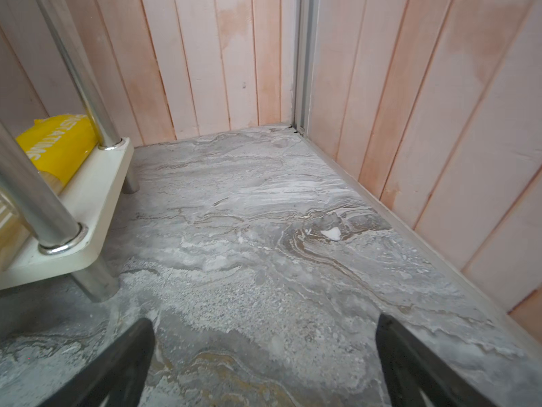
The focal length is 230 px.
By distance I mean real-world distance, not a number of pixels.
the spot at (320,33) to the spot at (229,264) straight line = 39.4cm.
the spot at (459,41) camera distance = 21.7cm.
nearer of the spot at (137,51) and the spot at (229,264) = The spot at (229,264).
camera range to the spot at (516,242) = 20.4cm.
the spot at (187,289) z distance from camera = 21.5cm.
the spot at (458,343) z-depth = 18.3cm.
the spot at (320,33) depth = 39.6cm.
